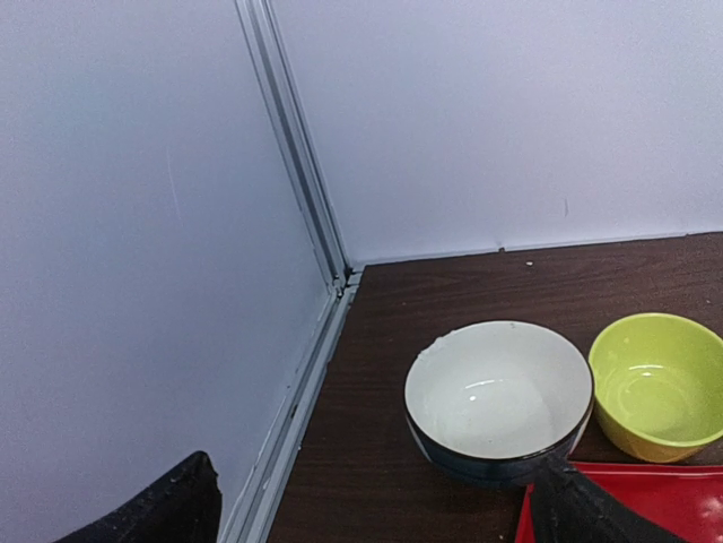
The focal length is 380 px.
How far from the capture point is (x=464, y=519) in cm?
19.9

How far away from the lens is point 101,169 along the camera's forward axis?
0.186 meters

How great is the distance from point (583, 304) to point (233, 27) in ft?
1.517

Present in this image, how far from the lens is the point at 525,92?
1.209ft

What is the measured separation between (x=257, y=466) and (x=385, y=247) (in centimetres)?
32.4

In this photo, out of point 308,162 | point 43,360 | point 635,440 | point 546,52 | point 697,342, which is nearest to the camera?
point 43,360

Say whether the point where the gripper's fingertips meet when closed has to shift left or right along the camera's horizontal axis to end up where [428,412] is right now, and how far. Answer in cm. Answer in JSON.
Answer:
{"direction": "right", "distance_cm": 3.5}

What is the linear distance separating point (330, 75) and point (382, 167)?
131 millimetres

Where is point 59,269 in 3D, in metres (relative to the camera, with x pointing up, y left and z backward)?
(0.007, 0.167, -0.157)

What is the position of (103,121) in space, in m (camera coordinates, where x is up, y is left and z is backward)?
(0.102, 0.170, -0.185)

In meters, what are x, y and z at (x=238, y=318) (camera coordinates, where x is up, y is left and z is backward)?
(-0.031, 0.115, -0.317)

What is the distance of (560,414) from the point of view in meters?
0.200

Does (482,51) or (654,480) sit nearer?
(654,480)

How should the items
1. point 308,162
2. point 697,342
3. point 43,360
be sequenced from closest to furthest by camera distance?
1. point 43,360
2. point 697,342
3. point 308,162

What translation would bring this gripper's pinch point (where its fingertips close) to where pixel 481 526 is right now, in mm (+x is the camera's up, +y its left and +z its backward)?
(-95, -66, -99)

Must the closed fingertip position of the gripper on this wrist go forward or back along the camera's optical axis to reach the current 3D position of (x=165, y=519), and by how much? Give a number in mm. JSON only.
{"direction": "back", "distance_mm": 29}

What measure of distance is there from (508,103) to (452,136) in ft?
0.256

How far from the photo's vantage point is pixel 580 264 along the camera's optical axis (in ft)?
1.272

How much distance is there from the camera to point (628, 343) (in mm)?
232

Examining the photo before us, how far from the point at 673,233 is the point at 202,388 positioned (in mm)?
577

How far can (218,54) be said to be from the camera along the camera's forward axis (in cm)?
30.6

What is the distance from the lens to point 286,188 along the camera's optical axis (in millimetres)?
428

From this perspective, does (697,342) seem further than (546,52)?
No

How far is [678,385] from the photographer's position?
21.0cm

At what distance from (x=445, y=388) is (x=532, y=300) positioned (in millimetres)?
169

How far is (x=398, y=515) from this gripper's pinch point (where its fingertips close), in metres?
0.154

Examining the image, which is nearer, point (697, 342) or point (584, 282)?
point (697, 342)
